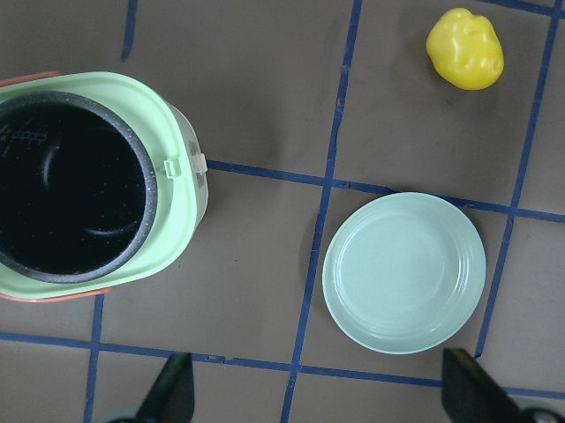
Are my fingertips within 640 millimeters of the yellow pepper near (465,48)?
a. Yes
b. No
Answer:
a.
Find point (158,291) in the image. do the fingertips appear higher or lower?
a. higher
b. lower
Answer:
b.
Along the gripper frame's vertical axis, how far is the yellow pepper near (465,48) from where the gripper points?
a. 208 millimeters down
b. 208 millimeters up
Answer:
b.
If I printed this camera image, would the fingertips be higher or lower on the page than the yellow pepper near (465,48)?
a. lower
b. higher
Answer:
a.
